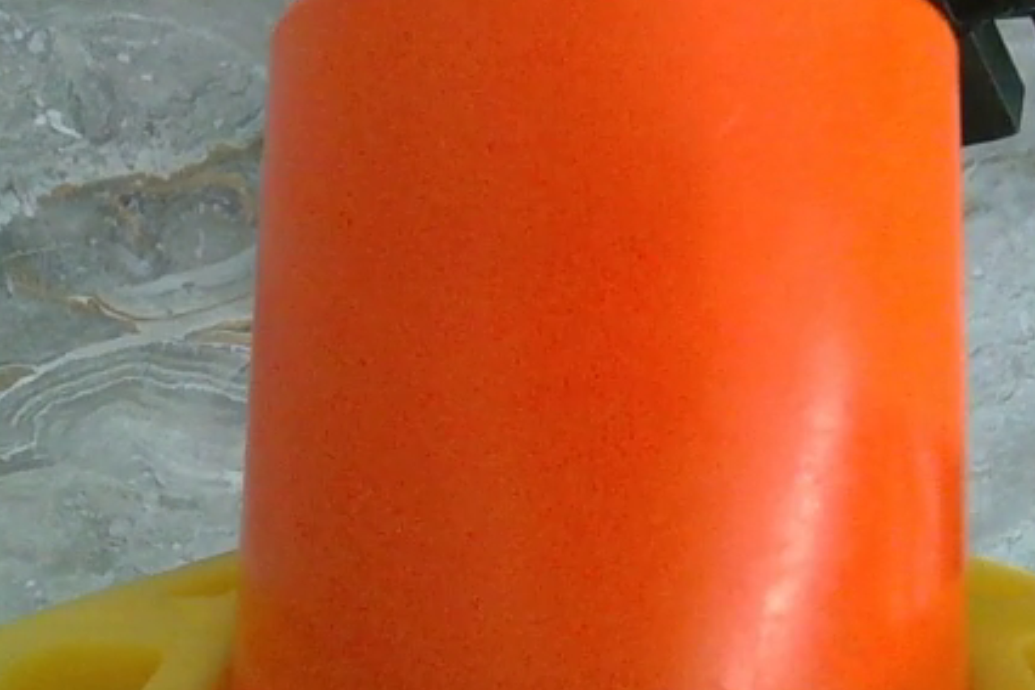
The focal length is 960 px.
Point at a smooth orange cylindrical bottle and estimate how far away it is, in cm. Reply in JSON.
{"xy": [606, 540], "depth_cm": 5.2}
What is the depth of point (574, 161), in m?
0.054
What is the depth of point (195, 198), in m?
0.219
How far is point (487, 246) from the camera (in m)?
0.055
